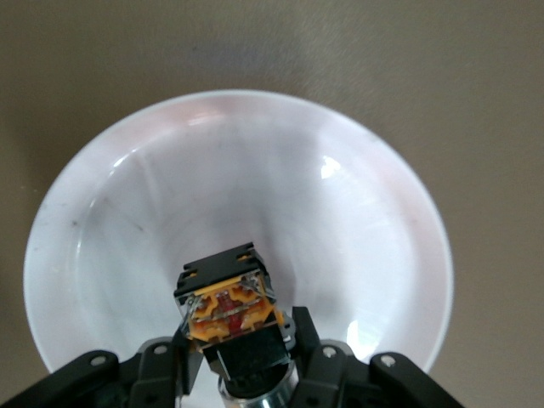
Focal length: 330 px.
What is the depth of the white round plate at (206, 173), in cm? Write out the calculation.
True size ≈ 17.4 cm
Opposite edges: (31, 230), (443, 229)
Size in pixels = √((443 - 31)² + (230 - 229)²) = 412 px
Depth = focal length × true size / size in pixels = 330 × 17.4 / 412 = 13.9 cm
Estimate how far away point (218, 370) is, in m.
0.120
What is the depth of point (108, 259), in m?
0.149
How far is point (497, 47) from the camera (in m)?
0.138
